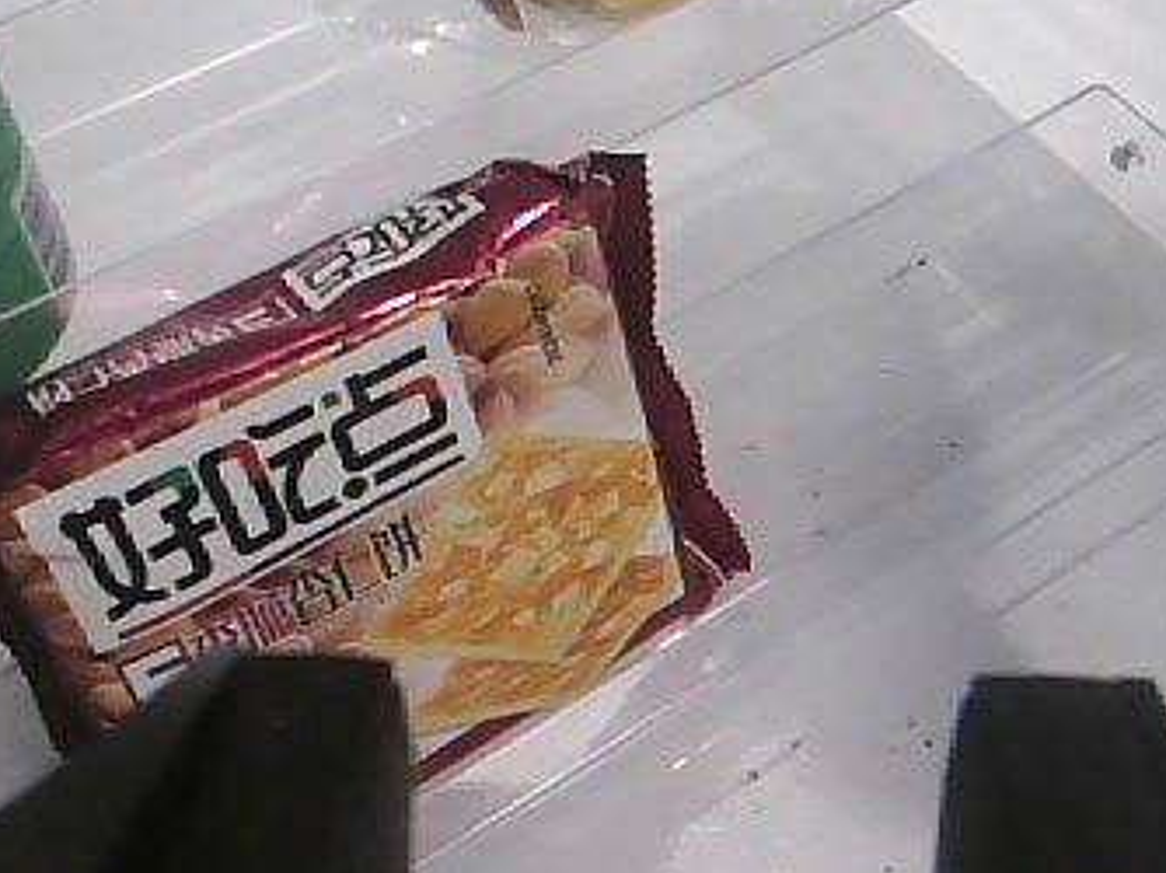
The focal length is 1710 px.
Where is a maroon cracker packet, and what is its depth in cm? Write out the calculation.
Location: (410, 448)
Edges: (29, 673), (669, 369)
Size in pixels = √((669 - 29)² + (673 - 369)²) = 709 px
True size ≈ 13.7 cm
Distance = focal length · true size / size in pixels = 1710 · 13.7 / 709 = 33.0 cm
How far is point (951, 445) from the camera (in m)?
0.45
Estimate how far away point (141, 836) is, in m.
0.09
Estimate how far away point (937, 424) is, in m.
0.45
